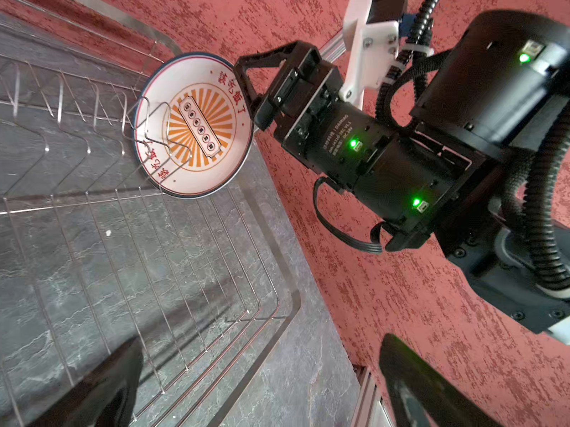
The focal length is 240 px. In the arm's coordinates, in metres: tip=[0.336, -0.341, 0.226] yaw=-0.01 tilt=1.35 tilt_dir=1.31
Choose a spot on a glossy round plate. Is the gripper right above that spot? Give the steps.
Glossy round plate: pixel (191, 120)
Going straight down, the gripper lands at: (71, 404)
Gap right in the image ≈ -0.025 m (measured in the arm's xy plane; from this camera angle, the point appears right of the landing spot)
Gap up in the image ≈ 0.281 m
Image right, in the arm's axes = (cos(yaw), sin(yaw)) = (cos(-0.01), sin(-0.01)) = (1.000, -0.010)
Image up, in the arm's axes = (-sin(yaw), cos(yaw)) = (0.010, 1.000)
Move = gap right * image right + gap up * image up = -0.025 * (1.000, -0.010) + 0.281 * (0.010, 1.000) = (-0.022, 0.281) m
Goal = tip + move = (0.336, -0.341) + (-0.022, 0.281) = (0.314, -0.060) m
Length of the move = sqrt((-0.022)^2 + 0.281^2) = 0.282 m
Lined up (within 0.02 m)? 0.282 >= 0.02, so no
